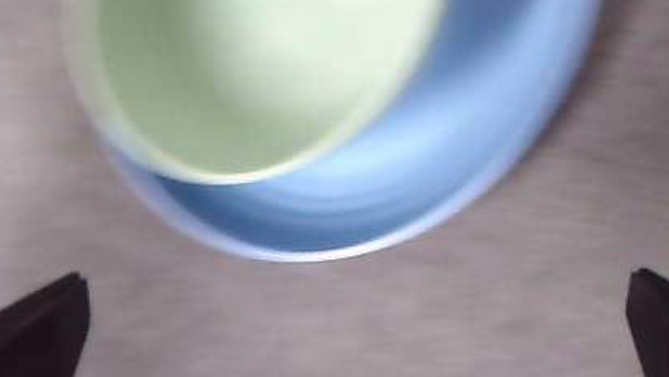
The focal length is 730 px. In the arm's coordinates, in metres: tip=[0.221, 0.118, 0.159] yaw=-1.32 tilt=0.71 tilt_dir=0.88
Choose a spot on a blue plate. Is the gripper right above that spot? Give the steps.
Blue plate: at (491, 84)
Where the gripper would land: (545, 278)
Error right in the picture ~ -0.014 m
Error up in the picture ~ 0.067 m
Picture right, in the arm's axes = (cos(yaw), sin(yaw)) = (cos(-1.32), sin(-1.32)) = (0.248, -0.969)
Picture up, in the arm's axes = (-sin(yaw), cos(yaw)) = (0.969, 0.248)
Move = error right * picture right + error up * picture up = -0.014 * (0.248, -0.969) + 0.067 * (0.969, 0.248) = (0.061, 0.030) m
Goal = tip + move = (0.221, 0.118) + (0.061, 0.030) = (0.282, 0.148) m
Length of the move = sqrt(0.061**2 + 0.030**2) = 0.068 m
Lined up (within 0.02 m)? 0.068 >= 0.02, so no
